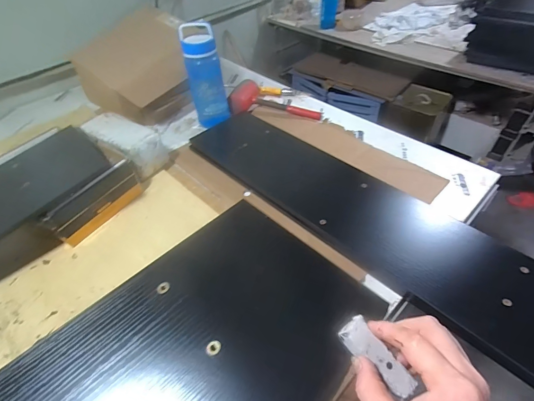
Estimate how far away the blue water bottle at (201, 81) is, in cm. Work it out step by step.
Edge pixels: (192, 21), (214, 126)
Real size ≈ 30.4 cm
Apparent size = √((214 − 192)² + (126 − 21)²) = 107 px
Focal length ≈ 310 px
Depth = focal length × real size / apparent size = 310 × 30.4 / 107 = 88.1 cm
